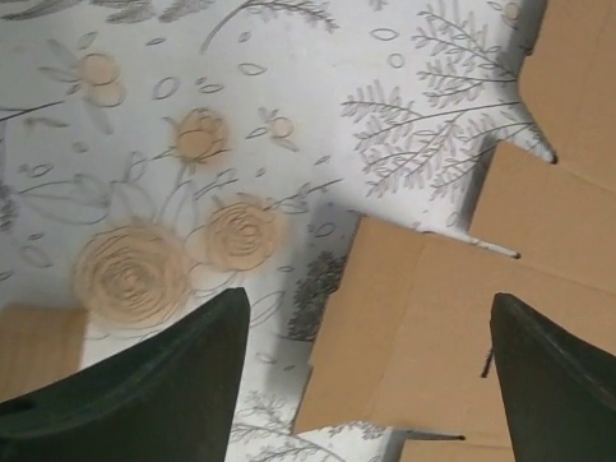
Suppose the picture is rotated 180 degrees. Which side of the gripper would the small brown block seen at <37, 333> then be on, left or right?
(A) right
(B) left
A
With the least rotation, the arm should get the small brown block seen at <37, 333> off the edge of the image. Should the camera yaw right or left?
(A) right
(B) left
A
